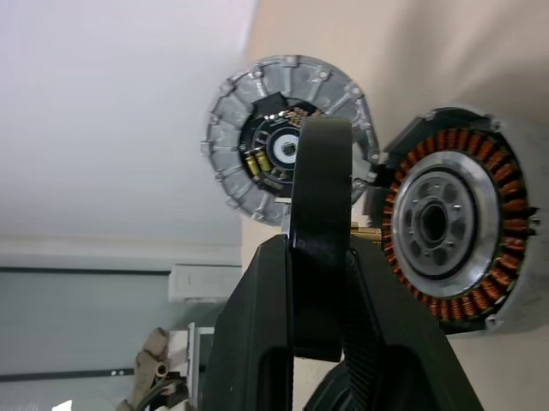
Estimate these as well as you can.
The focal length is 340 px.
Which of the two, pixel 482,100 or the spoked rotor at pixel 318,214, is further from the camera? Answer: pixel 482,100
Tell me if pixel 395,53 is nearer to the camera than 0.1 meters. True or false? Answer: false
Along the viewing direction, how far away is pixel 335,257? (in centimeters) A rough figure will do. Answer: around 8 centimeters
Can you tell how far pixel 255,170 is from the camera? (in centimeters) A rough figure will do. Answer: around 18 centimeters
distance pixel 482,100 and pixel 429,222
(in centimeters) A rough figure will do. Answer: around 6 centimeters
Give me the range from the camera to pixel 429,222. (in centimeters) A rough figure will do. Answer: around 15 centimeters
